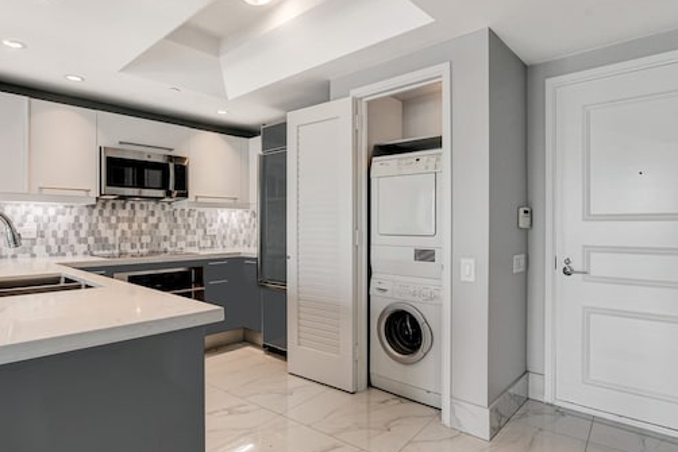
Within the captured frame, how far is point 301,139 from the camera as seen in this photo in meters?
3.17

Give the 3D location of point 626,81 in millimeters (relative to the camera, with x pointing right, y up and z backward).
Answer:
(1690, 850, -2424)

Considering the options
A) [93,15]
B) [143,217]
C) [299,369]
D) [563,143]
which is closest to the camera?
[93,15]

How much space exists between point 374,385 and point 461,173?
162cm

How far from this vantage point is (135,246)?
410 cm

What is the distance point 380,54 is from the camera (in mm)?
2618

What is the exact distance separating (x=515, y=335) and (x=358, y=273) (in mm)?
1091

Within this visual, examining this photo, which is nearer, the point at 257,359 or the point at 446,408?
the point at 446,408

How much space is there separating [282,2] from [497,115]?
1.51 m

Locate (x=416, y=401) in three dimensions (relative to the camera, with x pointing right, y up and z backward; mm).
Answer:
(513, -1157, -2725)

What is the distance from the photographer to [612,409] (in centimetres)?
247

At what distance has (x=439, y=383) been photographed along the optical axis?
8.58ft

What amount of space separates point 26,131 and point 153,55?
118 cm

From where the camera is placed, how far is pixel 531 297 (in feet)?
9.16

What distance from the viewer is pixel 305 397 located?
2.83 meters

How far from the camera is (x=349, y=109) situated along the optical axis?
2.85 m

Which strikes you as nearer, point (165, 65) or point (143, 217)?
point (165, 65)

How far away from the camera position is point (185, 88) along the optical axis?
332 cm

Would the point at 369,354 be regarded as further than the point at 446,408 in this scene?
Yes

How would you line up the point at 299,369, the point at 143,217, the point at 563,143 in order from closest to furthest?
the point at 563,143 → the point at 299,369 → the point at 143,217

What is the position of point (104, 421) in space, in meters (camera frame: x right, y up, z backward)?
(-0.64, -0.54, -1.15)

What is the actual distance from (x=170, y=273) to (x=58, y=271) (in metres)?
1.17

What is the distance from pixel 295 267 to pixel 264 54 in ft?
5.27
